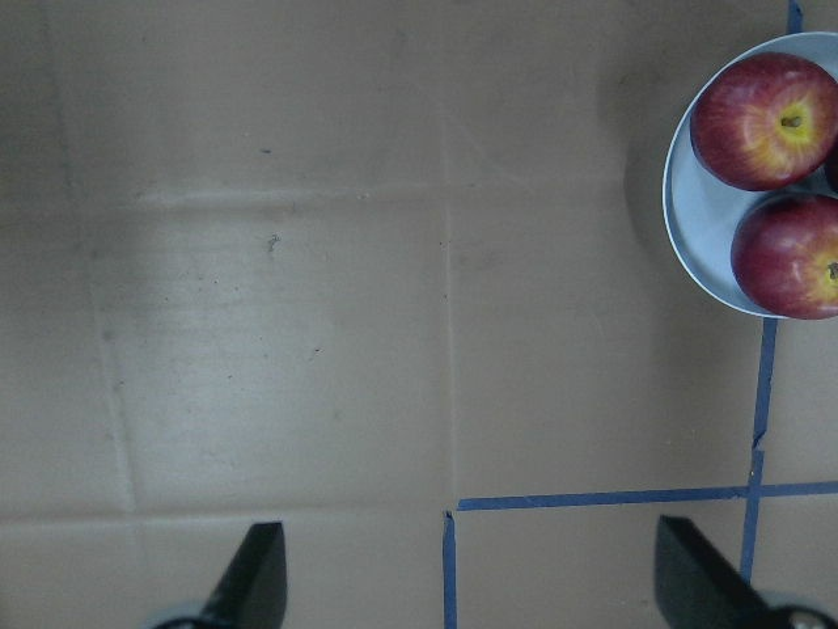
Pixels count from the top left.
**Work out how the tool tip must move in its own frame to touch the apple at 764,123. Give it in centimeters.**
17.5 to the right, 14.5 up and 19.1 forward

